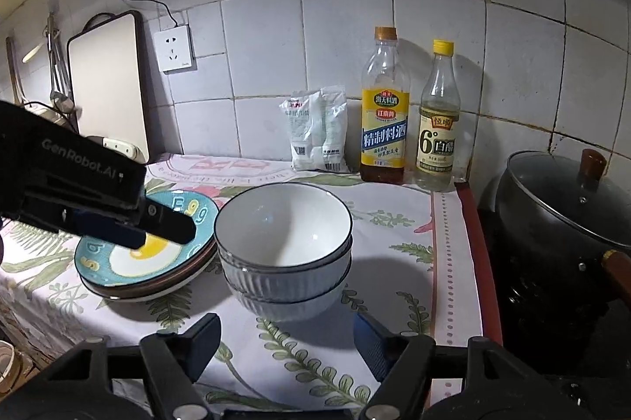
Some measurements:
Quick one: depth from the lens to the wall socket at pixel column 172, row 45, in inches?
20.9 in
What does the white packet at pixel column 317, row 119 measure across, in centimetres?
9.8 cm
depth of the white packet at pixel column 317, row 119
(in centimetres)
51.8 cm
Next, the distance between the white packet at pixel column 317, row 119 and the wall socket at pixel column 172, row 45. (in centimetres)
33.9 cm
